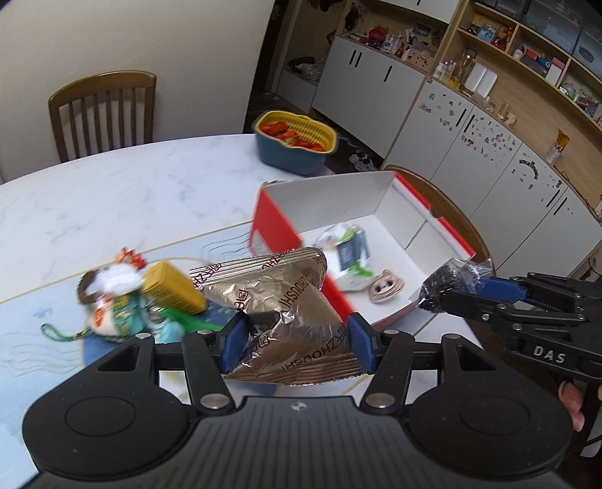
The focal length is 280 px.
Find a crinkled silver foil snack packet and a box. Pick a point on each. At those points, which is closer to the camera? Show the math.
Crinkled silver foil snack packet: at (300, 343), depth ≈ 12.6 cm
Box: at (410, 243), depth ≈ 50.6 cm
Depths: 12.6 < 50.6
Answer: crinkled silver foil snack packet
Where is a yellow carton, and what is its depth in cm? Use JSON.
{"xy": [172, 289], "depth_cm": 27.6}
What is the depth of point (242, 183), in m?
0.519
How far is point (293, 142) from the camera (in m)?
0.549
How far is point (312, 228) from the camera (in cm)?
48.2
